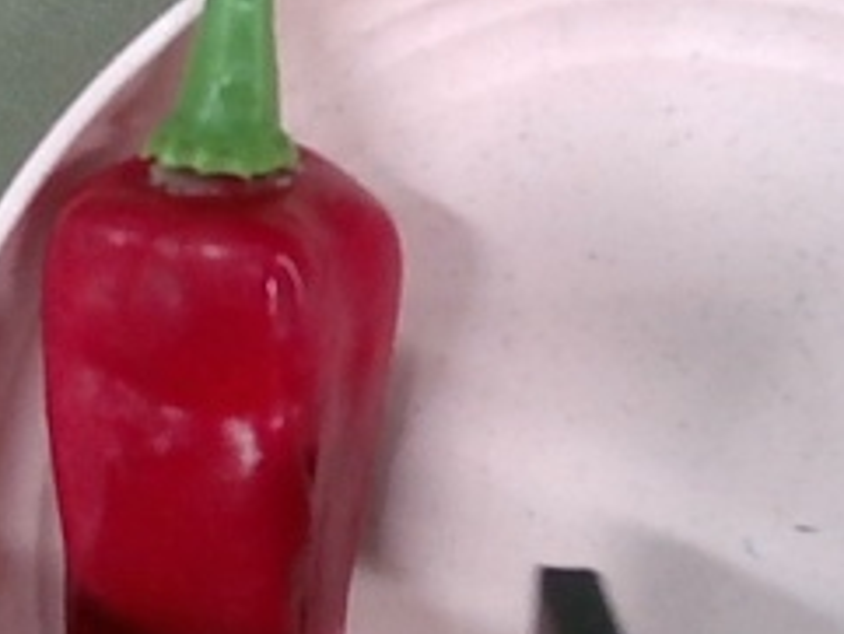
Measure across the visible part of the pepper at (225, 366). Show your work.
Real size: about 4.1 cm
Endpoints: (43, 366), (386, 366)
Apparent size = 386 - 43 = 343 px
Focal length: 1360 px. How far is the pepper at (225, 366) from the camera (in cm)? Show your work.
Depth = focal length * real size / apparent size = 1360 * 4.1 / 343 = 16.3 cm
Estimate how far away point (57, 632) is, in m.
0.180
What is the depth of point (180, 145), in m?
0.156
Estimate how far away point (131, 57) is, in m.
0.163
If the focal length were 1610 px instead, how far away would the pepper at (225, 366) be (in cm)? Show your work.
Depth = focal length * real size / apparent size = 1610 * 4.1 / 343 = 19.2 cm
